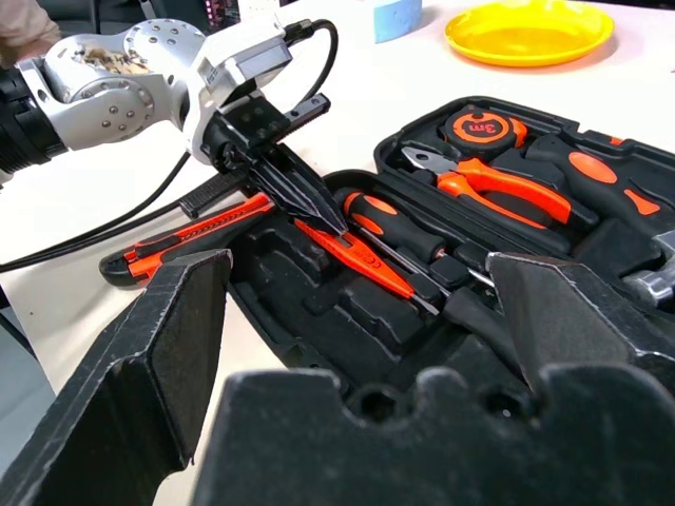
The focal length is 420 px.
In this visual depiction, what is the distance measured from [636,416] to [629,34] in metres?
0.60

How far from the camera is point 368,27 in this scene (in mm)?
621

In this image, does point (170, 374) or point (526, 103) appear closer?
point (170, 374)

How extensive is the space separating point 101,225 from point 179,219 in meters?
0.07

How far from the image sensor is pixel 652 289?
0.22 meters

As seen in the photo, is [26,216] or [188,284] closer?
[188,284]

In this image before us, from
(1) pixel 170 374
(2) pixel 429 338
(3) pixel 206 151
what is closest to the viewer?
(1) pixel 170 374

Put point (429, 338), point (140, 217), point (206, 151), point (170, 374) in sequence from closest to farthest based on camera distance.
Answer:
point (170, 374) → point (429, 338) → point (206, 151) → point (140, 217)

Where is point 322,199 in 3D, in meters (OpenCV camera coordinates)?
(-0.006, -0.032, 0.267)

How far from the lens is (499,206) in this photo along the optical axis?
282mm

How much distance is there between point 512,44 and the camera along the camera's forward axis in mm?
501

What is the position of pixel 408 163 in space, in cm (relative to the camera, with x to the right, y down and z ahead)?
(6.0, -6.8, 33.0)

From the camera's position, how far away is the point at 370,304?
24.1 cm

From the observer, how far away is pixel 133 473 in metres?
0.06

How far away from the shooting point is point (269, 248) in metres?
0.29

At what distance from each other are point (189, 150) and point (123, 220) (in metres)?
0.12

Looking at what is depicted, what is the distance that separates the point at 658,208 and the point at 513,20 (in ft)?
1.31

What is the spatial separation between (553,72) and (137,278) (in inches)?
17.92

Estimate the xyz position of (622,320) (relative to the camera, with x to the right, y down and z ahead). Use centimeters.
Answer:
(4.4, 1.1, 6.2)

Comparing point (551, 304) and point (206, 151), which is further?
point (206, 151)

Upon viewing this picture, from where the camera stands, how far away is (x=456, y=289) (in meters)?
0.24

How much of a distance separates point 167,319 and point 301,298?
0.649 feet

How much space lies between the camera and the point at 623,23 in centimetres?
50.2
